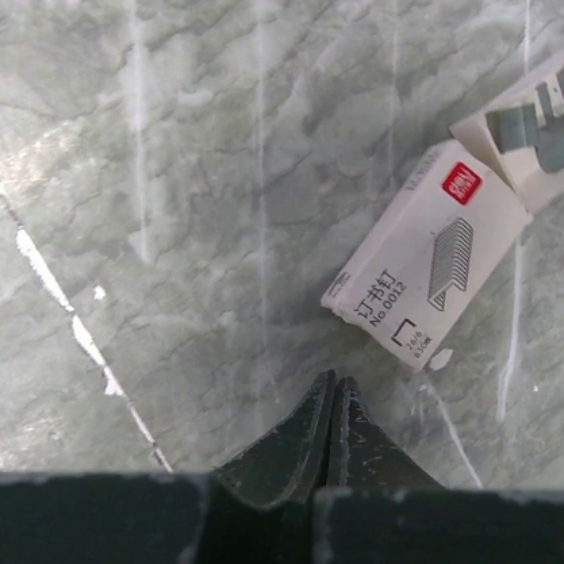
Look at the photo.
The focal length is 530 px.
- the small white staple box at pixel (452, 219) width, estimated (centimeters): 3.2
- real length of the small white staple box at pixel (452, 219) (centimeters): 5.1
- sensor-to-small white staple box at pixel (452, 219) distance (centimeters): 13.4
